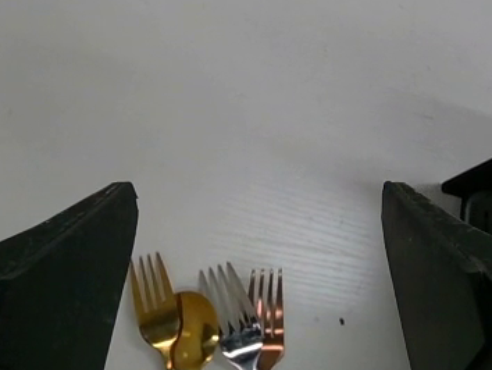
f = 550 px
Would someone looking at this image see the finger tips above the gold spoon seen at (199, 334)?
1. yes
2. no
1. yes

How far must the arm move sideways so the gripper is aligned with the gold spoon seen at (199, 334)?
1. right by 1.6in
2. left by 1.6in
2. left by 1.6in

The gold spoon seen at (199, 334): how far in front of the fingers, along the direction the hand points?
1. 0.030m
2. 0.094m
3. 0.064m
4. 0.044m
1. 0.030m

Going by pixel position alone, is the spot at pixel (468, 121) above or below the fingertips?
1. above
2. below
1. above

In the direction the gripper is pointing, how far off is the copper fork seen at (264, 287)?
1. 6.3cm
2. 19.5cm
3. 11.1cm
1. 6.3cm

